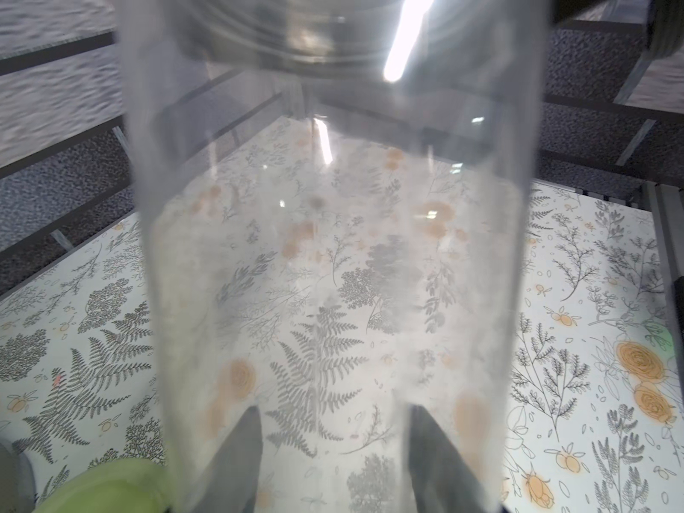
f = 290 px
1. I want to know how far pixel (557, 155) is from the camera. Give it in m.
0.533m
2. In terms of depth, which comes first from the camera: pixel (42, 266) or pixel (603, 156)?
pixel (42, 266)
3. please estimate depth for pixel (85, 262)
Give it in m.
0.394m
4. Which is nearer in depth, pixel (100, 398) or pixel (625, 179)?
pixel (100, 398)
